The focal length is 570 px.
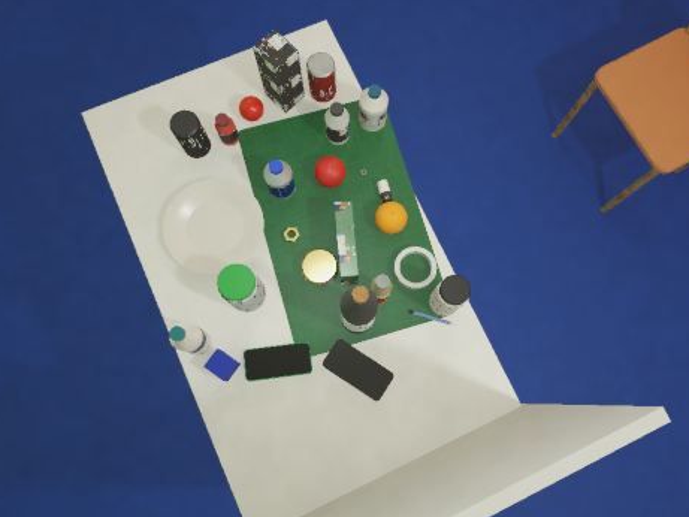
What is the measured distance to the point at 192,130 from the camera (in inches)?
51.13

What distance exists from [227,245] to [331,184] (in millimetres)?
282

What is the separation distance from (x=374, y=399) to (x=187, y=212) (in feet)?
2.029

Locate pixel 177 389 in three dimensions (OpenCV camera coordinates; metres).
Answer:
(-0.630, 0.494, 2.168)

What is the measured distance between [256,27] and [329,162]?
1.481 metres

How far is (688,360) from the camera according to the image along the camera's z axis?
2176mm

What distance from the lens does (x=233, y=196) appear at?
137.8cm

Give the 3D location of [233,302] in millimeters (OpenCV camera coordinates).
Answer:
(-231, 93, 1200)

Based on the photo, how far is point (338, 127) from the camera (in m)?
1.330

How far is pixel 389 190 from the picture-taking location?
1.367 metres

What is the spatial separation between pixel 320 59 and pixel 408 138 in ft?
3.678

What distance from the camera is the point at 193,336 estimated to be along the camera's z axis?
3.870ft

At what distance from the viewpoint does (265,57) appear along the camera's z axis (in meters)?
1.260

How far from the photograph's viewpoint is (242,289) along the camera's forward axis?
3.895 ft

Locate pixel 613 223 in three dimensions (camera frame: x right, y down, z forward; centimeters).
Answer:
(111.6, -14.5, 231.6)

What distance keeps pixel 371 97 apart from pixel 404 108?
46.63 inches

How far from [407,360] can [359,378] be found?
0.117m

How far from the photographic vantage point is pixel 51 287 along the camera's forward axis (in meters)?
2.267
